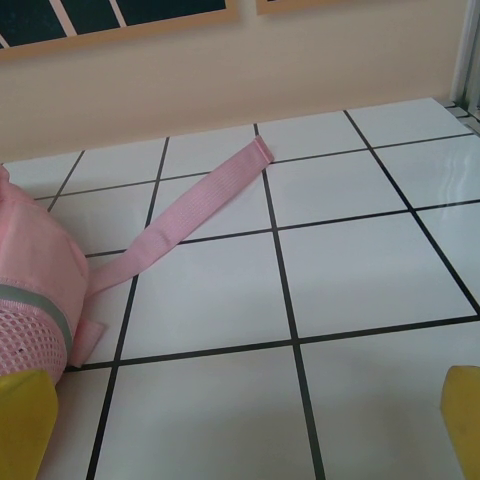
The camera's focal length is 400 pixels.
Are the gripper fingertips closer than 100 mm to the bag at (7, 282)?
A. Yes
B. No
B
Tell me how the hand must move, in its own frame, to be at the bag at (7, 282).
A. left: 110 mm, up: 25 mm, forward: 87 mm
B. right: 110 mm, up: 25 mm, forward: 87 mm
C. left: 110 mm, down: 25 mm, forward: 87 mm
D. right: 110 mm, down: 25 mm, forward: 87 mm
C
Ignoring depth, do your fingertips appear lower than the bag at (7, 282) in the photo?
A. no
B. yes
B
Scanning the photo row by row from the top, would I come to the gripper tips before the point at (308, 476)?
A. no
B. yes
B
